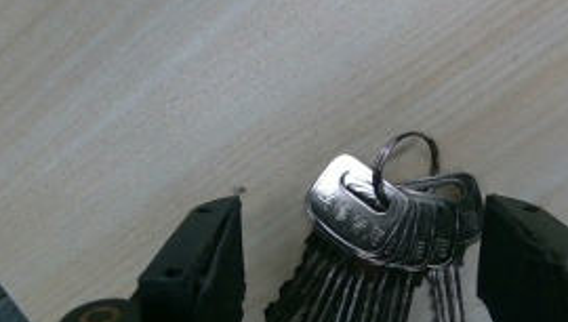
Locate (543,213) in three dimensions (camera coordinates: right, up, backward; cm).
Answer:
(4.9, -1.0, -8.1)

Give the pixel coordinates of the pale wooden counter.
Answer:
(144, 59)

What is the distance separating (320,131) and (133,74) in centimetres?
5.2

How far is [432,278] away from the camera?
0.12 m

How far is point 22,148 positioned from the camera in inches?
5.11

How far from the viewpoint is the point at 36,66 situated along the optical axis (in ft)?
0.42

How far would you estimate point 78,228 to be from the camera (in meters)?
0.13

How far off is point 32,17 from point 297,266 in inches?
3.79

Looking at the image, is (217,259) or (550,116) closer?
(217,259)

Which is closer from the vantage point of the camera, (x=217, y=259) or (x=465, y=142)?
(x=217, y=259)

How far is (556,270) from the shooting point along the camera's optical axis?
66 mm

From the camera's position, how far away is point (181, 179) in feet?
0.41

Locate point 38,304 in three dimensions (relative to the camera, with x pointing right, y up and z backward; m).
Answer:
(-0.068, -0.040, -0.131)

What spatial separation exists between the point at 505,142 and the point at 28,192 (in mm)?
130

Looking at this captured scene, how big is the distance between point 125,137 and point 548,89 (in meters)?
0.11

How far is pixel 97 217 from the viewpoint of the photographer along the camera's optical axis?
12.8 cm

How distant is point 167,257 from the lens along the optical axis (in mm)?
73
